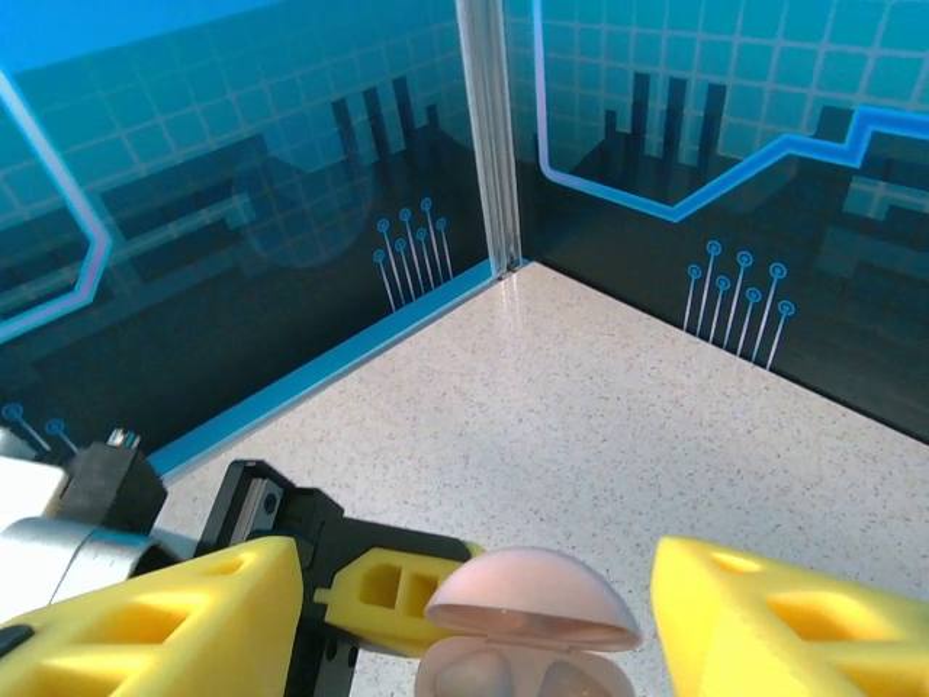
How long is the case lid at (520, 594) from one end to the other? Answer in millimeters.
40 mm

